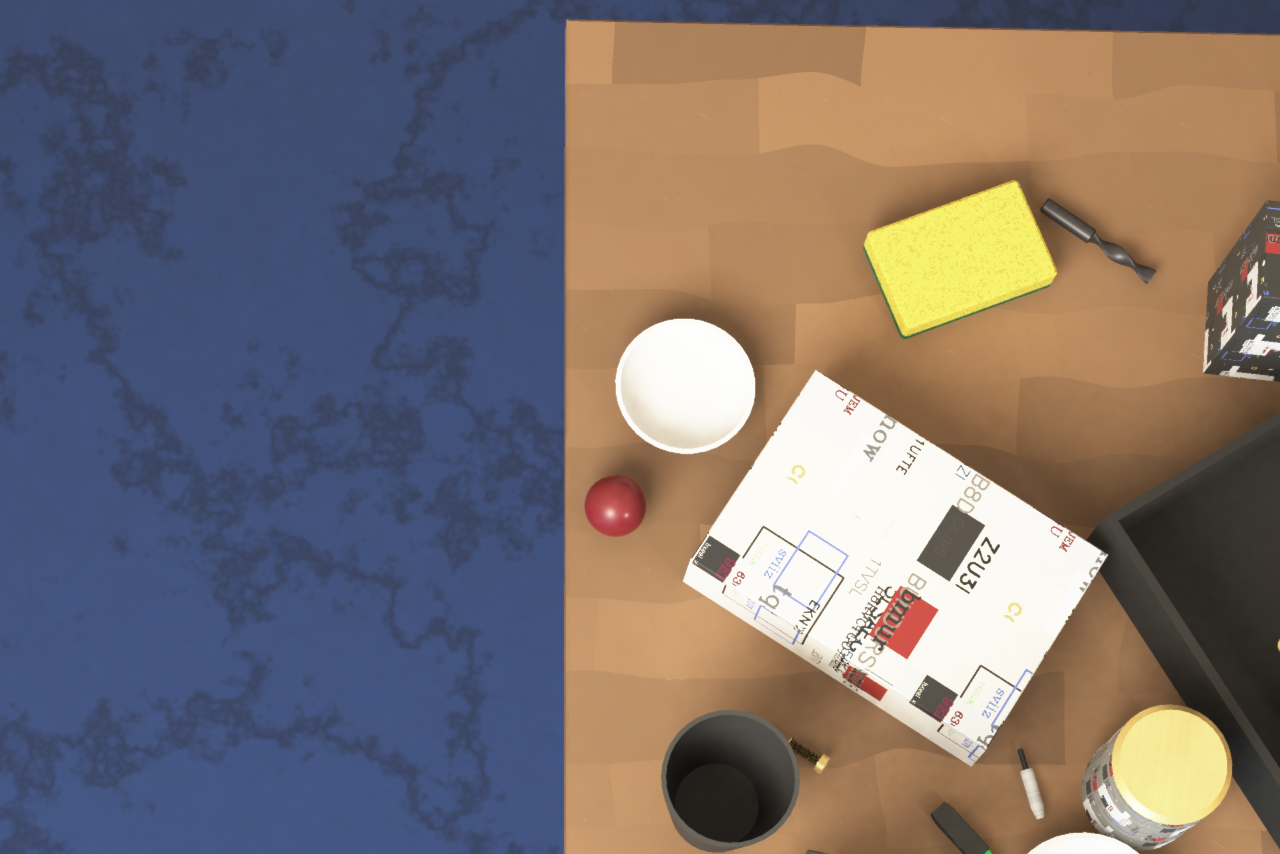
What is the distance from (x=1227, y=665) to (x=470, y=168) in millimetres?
1165

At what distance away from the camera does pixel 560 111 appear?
3.309 metres

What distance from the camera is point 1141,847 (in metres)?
2.279

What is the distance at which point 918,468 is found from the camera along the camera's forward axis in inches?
89.97

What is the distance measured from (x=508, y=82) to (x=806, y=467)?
3.645 feet

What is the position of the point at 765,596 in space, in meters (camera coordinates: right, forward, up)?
(0.078, 2.256, -0.106)

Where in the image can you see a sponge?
(959, 259)

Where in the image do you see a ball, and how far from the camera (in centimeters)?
(615, 505), 229.1 centimeters

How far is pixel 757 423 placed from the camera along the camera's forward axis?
2.353m

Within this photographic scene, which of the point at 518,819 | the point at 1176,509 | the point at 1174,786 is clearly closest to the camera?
the point at 1174,786

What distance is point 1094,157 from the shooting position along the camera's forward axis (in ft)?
7.931

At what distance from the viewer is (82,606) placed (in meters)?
3.158

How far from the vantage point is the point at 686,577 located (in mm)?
2307

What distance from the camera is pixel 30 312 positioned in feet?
10.583

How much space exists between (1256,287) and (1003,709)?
0.999 feet

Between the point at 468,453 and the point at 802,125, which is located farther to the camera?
the point at 468,453

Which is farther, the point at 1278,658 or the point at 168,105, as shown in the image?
the point at 168,105

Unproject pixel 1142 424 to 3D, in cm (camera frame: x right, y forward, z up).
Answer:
(32.9, 237.0, 0.2)

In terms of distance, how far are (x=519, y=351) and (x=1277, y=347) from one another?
3.497ft
